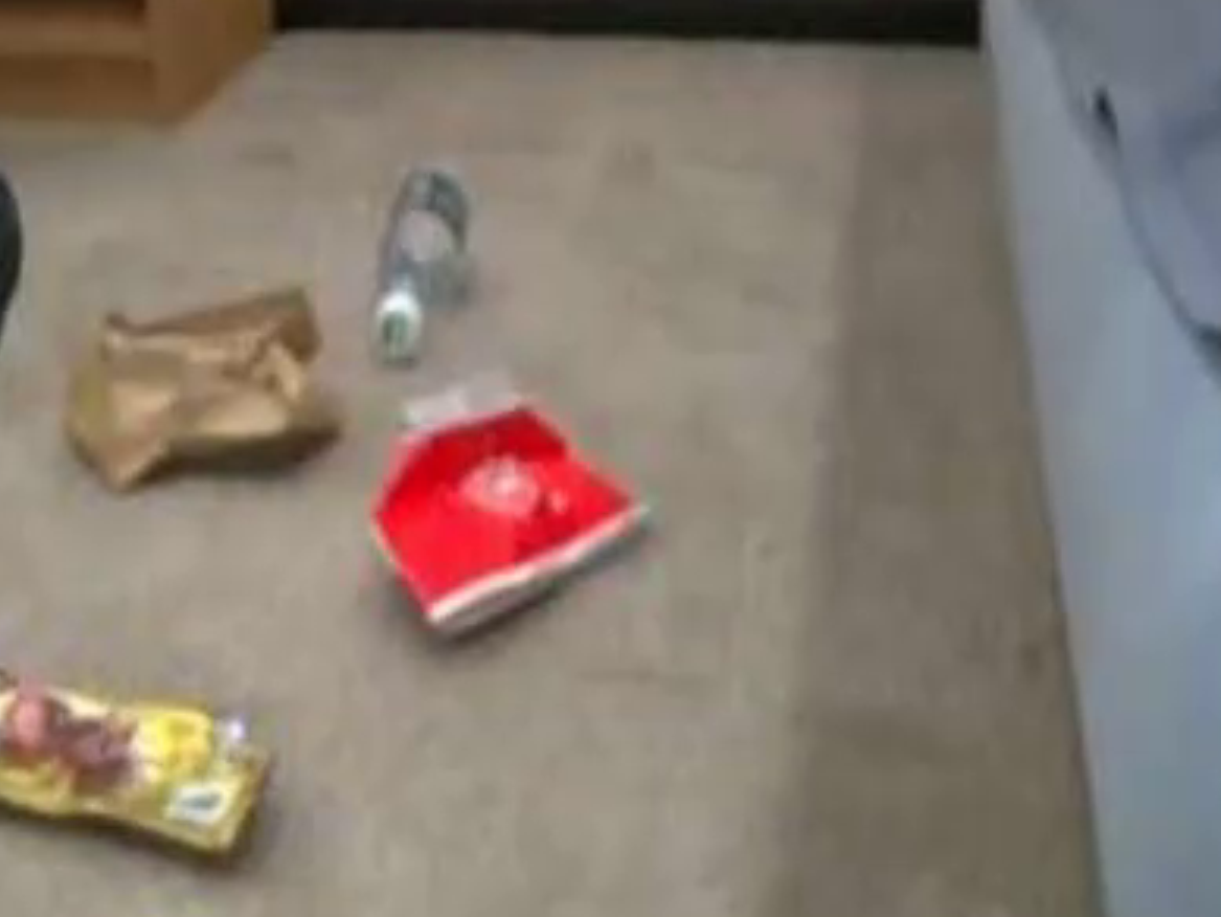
**Question:** How long is the gold-brown snack wrapper seen at (196, 387), as best you can tell?
**Answer:** Approximately 16.2 centimetres.

**Question:** What depth does the camera see the gold-brown snack wrapper seen at (196, 387) at?
**Answer:** Estimated at 97.5 centimetres.

